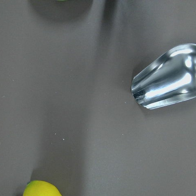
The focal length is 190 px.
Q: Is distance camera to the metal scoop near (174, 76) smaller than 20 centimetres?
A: Nope.
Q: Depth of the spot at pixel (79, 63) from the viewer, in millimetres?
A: 379
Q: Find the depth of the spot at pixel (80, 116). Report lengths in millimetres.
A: 376
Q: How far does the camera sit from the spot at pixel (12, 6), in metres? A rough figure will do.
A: 0.39
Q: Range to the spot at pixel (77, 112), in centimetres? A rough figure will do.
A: 38
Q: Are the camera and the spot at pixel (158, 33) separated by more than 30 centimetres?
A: Yep.
